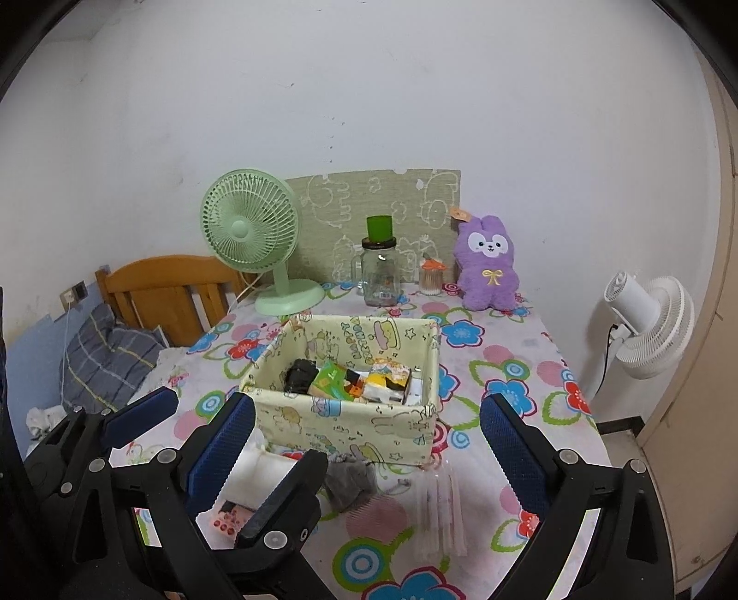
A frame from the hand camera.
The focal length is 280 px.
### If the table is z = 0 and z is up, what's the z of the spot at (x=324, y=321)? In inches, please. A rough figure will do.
4 in

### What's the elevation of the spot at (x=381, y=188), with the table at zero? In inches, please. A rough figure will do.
9 in

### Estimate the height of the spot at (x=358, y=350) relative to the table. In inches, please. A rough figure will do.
2 in

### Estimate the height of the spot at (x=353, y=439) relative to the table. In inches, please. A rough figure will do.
2 in

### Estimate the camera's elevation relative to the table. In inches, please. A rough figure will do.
11 in

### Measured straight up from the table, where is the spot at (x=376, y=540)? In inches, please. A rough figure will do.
0 in

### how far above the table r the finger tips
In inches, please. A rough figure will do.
7 in

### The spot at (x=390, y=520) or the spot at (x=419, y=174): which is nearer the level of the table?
the spot at (x=390, y=520)

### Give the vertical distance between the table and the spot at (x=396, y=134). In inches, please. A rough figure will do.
15 in

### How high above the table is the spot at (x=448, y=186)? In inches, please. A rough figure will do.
10 in

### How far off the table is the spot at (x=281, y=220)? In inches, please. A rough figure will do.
8 in

